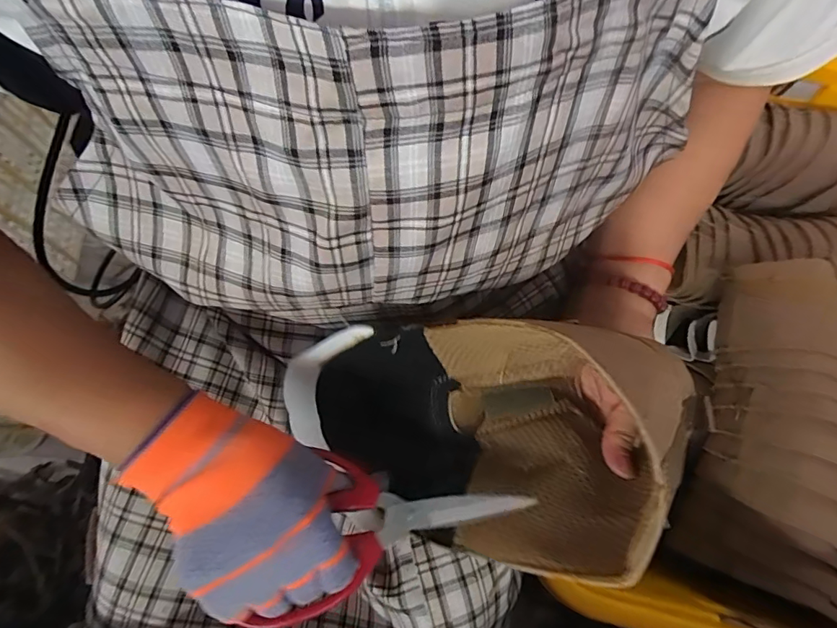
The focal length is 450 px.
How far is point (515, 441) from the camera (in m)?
0.210
